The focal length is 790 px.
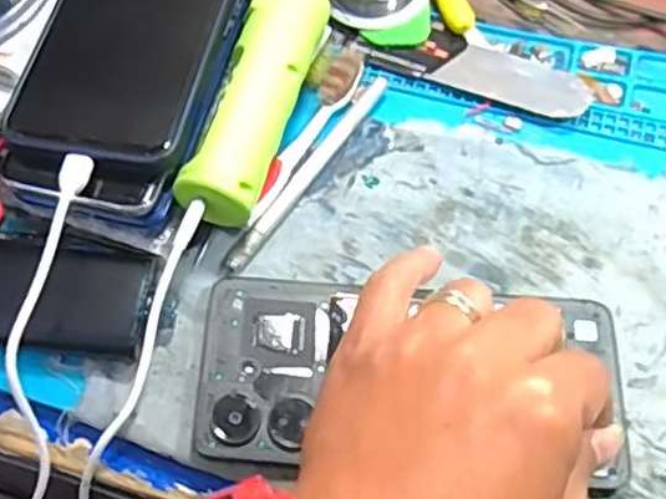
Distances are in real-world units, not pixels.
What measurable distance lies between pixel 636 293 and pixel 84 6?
284 millimetres

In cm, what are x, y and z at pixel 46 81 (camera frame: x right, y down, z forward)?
(-13.5, -8.0, 36.1)

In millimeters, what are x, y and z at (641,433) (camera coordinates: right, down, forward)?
(121, 73, 323)

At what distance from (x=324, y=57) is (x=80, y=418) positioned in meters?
0.208

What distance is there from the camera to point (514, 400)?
9.44 inches

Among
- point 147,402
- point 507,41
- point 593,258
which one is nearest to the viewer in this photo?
point 147,402

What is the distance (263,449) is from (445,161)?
161 millimetres

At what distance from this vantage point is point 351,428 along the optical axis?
0.254 meters

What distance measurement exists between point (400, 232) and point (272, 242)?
5.8cm

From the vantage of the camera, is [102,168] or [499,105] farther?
[499,105]

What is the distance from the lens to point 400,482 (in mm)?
236

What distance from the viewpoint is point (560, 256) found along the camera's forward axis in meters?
0.356

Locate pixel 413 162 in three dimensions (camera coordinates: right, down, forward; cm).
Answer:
(3.8, -4.1, 37.6)

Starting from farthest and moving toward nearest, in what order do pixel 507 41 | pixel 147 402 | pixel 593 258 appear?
pixel 507 41 → pixel 593 258 → pixel 147 402

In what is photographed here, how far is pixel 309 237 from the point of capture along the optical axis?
14.06 inches

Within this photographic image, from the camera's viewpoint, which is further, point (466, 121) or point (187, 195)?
point (466, 121)

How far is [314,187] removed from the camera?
0.366 meters

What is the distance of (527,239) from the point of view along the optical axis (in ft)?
1.180

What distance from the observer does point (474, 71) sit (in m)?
0.394

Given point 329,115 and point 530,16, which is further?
point 530,16

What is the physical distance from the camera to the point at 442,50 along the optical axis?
399mm

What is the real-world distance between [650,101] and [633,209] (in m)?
0.060

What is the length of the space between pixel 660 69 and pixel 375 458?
26.0 centimetres
